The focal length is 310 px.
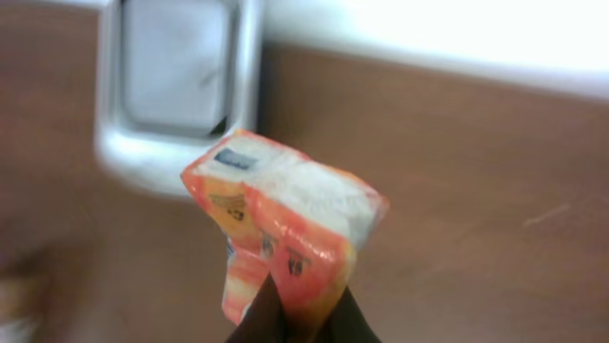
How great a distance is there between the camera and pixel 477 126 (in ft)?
0.786

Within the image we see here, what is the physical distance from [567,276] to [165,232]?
28.4cm

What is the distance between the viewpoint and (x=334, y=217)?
7.4 centimetres

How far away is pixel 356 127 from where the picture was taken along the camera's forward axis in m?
0.242

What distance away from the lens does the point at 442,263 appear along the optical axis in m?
0.214

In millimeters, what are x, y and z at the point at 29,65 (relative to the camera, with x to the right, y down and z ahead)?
(-234, -91, 263)

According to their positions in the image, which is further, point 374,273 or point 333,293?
point 374,273

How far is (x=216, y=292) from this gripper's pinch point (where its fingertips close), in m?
0.141

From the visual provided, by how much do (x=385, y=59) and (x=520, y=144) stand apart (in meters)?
0.123

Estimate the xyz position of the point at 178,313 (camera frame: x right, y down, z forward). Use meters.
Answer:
(-0.085, 0.098, 0.210)

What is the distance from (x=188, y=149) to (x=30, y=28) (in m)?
0.233

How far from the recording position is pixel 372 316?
20.7 centimetres

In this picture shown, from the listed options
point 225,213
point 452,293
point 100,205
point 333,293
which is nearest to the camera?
point 333,293

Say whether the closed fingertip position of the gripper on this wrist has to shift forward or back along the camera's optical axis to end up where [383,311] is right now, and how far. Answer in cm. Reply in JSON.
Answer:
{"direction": "forward", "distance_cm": 11.3}

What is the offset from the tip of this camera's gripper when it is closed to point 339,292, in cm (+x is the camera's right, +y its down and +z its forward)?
(0.9, -0.8, -2.6)

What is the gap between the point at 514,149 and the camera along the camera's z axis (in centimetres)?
23.4

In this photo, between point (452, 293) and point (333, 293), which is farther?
point (452, 293)

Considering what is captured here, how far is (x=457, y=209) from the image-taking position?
224 mm

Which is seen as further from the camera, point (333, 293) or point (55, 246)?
point (55, 246)

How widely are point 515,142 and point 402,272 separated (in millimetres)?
134

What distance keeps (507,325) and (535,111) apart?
161 mm

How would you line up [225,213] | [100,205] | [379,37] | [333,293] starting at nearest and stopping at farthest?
[333,293] < [225,213] < [100,205] < [379,37]

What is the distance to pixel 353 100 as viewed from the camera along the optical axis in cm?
24.7

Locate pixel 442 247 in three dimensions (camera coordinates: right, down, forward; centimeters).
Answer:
(9.9, 5.4, 21.7)

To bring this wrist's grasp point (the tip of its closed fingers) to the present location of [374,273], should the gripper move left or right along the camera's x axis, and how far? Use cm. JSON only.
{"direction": "right", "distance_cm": 5.1}

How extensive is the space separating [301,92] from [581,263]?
0.236 meters

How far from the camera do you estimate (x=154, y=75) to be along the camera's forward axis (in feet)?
0.588
